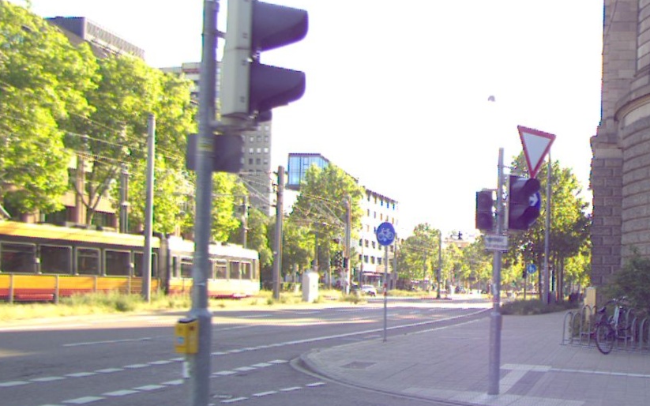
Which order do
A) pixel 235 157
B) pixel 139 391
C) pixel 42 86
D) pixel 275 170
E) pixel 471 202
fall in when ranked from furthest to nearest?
pixel 42 86 > pixel 275 170 > pixel 471 202 > pixel 139 391 > pixel 235 157

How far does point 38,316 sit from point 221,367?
11227 mm

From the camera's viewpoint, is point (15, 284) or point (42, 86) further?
point (42, 86)

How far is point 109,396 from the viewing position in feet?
31.5

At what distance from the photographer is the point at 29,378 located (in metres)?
11.0

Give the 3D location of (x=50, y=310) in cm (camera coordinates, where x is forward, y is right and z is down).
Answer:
(2328, -734, 293)

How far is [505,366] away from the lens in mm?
12931

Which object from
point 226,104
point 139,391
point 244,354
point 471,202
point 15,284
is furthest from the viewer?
point 15,284

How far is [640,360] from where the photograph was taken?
46.9ft

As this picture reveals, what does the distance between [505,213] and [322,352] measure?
530cm

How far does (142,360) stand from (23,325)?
271 inches

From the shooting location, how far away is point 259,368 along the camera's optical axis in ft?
42.2

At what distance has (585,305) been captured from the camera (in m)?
19.7

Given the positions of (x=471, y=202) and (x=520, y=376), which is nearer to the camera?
(x=471, y=202)

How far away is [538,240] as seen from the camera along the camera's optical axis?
196 ft

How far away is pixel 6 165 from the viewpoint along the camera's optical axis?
4337 centimetres

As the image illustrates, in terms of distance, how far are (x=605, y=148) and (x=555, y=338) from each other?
11469 mm

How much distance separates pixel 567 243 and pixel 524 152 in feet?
175

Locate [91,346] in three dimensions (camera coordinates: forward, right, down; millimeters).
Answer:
(15616, -4266, 2625)

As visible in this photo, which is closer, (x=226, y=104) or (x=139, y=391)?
(x=226, y=104)

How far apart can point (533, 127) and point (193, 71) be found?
7294 mm

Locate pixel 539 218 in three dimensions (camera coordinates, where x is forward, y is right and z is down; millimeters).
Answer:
(61884, 17524, 1033)

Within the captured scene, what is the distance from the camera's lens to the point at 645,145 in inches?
812
